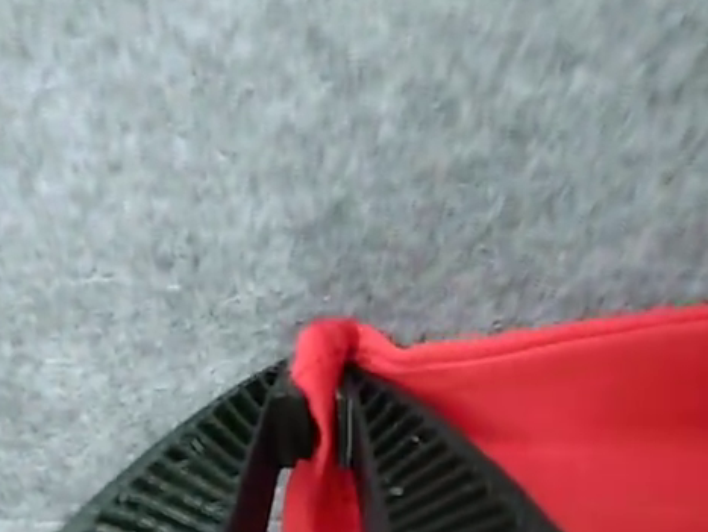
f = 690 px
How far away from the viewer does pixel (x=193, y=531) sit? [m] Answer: 0.085 metres
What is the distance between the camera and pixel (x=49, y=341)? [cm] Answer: 12.3 centimetres
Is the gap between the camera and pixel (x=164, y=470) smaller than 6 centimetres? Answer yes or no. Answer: no
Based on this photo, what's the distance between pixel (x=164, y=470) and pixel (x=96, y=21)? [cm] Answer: 7.0 centimetres
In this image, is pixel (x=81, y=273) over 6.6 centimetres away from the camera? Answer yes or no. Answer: yes
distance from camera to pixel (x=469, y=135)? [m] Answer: 0.110 metres
